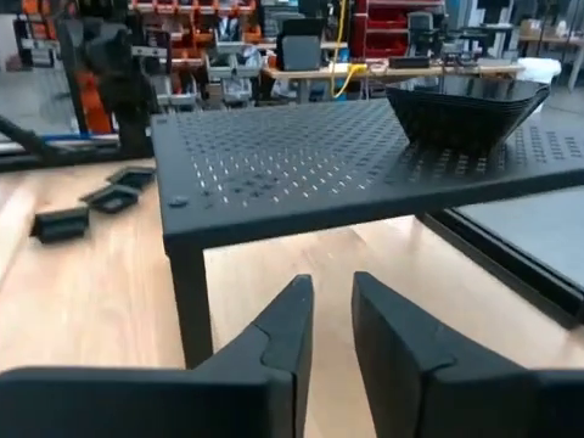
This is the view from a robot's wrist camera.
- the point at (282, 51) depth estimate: 89.6 in
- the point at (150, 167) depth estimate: 26.6 in
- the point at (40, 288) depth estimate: 14.8 in
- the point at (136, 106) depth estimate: 26.4 in
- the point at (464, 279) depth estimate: 15.9 in
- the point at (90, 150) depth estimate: 26.7 in
